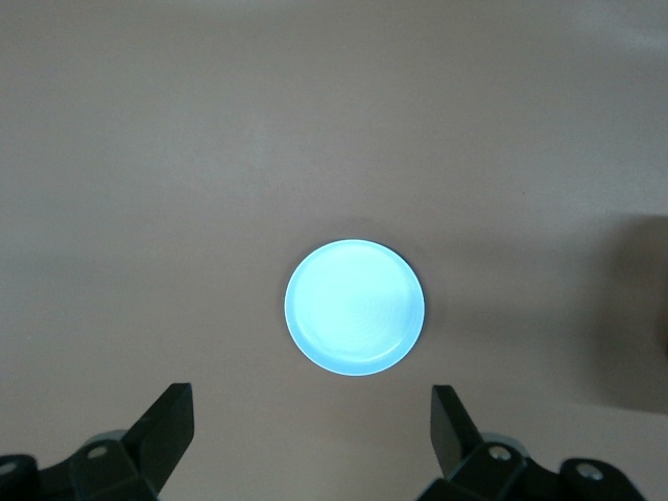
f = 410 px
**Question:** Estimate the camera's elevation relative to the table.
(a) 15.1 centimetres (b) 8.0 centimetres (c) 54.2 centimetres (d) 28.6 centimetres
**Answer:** (c) 54.2 centimetres

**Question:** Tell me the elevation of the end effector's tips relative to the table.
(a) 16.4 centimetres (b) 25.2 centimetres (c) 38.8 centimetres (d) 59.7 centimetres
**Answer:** (c) 38.8 centimetres

